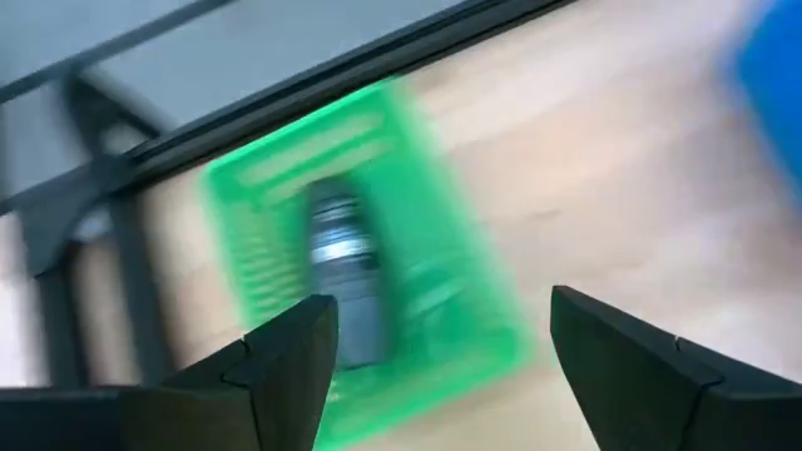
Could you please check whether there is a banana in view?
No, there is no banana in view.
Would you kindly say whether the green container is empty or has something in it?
The green container has a dark object in it.
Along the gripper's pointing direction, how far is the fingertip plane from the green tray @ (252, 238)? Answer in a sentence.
To be level with the green tray @ (252, 238), the gripper must still advance 11.4 cm.
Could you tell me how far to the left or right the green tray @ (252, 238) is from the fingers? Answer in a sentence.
I need to move sideways to line up with the green tray @ (252, 238), and the move is 9.5 cm left.
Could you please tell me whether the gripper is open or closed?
It is open.
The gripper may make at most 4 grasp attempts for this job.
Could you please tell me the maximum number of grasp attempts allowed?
4 attempts
